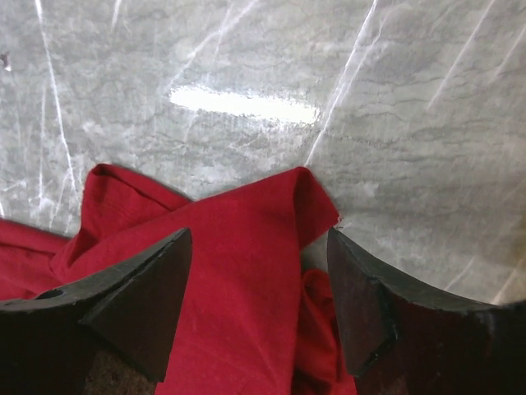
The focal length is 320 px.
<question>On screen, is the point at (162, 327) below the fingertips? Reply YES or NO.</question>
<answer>YES</answer>
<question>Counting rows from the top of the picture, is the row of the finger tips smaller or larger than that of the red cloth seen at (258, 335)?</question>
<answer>smaller</answer>
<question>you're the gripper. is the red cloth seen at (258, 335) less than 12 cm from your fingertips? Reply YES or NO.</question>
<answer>YES</answer>
